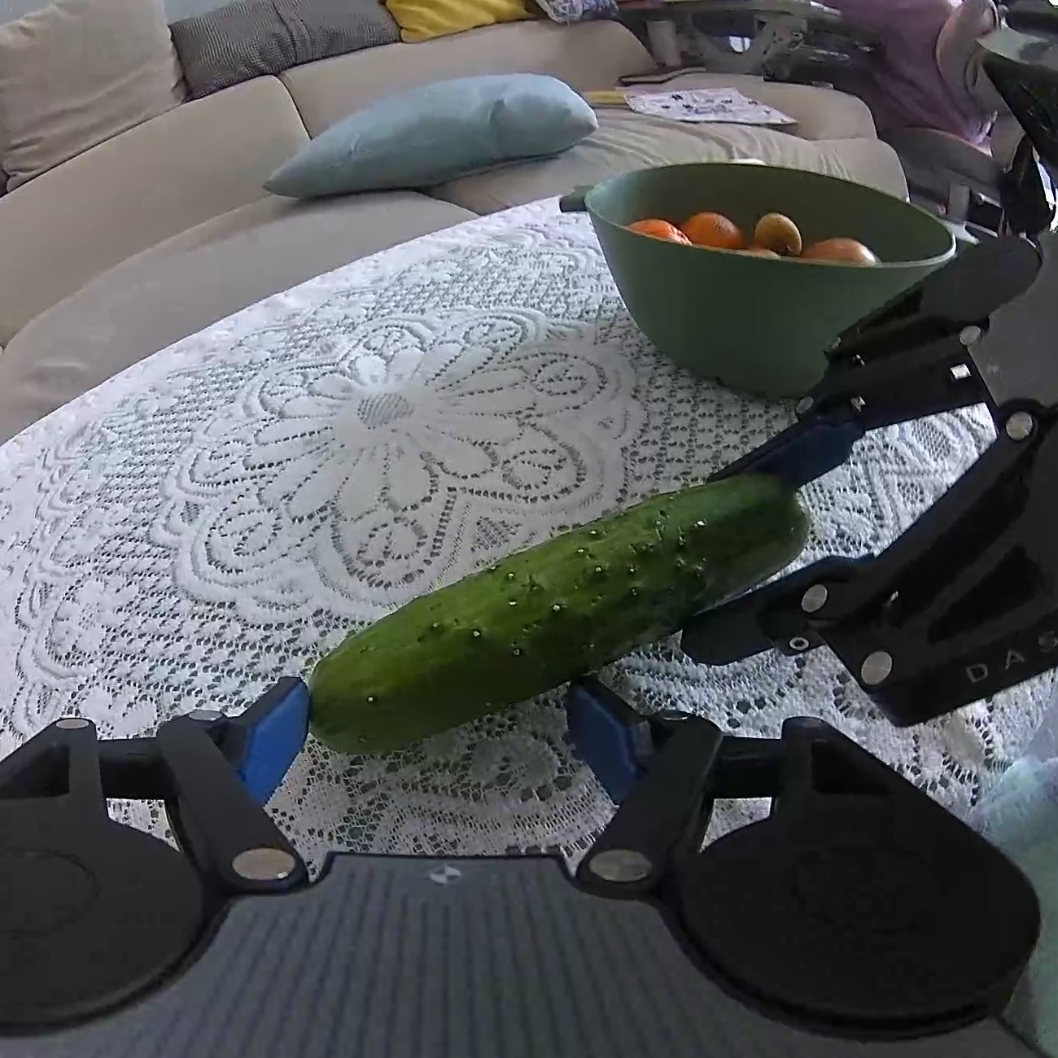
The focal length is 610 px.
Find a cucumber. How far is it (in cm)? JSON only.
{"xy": [570, 604], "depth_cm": 14.1}
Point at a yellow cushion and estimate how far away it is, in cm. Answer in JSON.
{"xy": [416, 27], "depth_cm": 99.5}
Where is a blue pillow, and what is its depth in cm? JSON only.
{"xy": [448, 130], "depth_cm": 65.1}
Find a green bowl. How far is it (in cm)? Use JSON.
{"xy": [741, 321], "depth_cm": 21.1}
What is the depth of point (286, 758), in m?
0.122
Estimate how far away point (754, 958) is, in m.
0.041
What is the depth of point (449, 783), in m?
0.164
